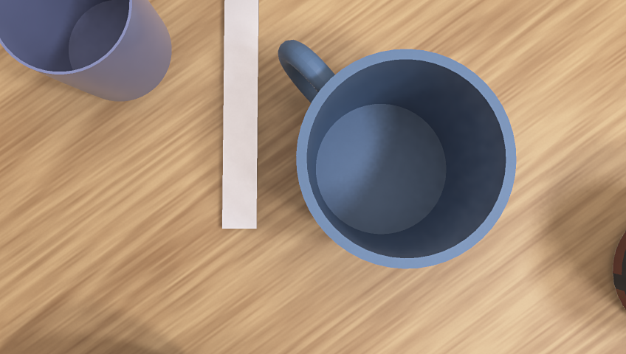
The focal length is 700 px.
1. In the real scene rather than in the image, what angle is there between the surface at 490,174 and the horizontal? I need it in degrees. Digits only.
89
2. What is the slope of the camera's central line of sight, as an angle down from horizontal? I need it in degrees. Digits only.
88
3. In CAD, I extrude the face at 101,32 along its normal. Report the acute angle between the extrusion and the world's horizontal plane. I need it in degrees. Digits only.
90
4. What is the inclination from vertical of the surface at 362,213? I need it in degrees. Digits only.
90
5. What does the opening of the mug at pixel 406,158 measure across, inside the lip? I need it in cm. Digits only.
7.6
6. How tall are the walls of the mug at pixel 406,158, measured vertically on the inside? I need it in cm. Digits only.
9.3
